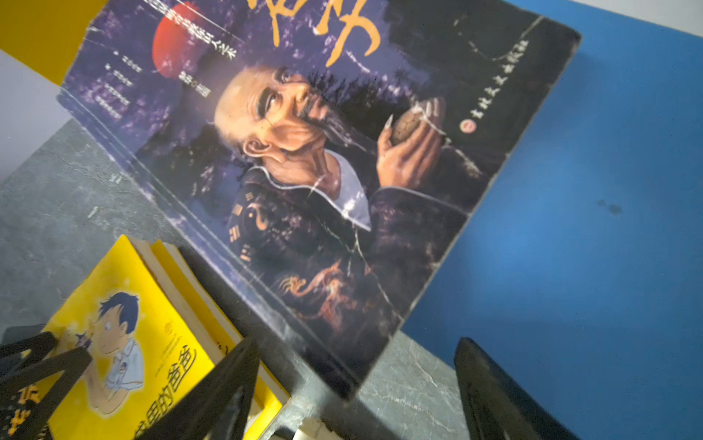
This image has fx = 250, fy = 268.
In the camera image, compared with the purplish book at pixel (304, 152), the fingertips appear lower.
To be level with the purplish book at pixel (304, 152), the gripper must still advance 3.9 centimeters.
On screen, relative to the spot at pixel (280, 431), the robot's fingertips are higher.
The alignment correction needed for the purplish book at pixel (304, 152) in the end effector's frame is 1.9 centimeters to the left and 6.3 centimeters up.
